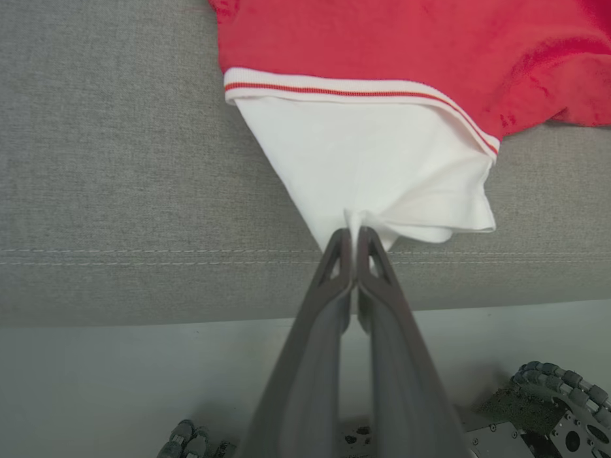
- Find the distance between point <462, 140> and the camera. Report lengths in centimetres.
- about 17.0 cm
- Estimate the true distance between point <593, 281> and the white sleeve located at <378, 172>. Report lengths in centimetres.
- about 23.2 cm
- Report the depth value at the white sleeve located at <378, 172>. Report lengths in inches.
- about 5.9 in
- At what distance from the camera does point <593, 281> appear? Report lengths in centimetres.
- about 23.5 cm
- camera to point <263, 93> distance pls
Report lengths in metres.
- about 0.155 m
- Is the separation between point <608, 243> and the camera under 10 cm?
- nope
